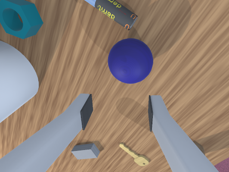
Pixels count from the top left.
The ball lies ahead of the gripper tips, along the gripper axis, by 2.6 cm.
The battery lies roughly 7.9 cm from the fingertips.
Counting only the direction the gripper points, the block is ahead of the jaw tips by 9.0 cm.
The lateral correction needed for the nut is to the left.
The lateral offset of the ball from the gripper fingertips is 0.6 cm to the right.
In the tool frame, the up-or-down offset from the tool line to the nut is 4.9 cm up.
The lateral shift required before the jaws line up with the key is 1.1 cm to the right.
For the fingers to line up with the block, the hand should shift 6.7 cm to the left.
